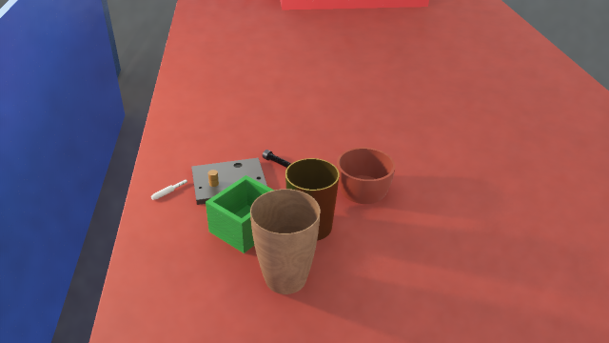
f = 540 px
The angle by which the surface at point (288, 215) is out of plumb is 5°.
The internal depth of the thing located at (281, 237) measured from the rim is 4.9 inches.
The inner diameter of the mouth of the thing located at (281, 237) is 3.5 inches.
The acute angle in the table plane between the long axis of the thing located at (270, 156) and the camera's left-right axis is 39°.
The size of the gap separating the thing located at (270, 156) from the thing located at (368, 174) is 3.5 inches.
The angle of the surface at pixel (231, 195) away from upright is 1°.
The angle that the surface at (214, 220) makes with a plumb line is 0°.
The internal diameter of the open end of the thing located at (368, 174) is 3.6 inches.
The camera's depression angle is 36°.
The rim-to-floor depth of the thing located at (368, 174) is 2.1 inches.
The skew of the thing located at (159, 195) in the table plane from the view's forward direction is 45°.
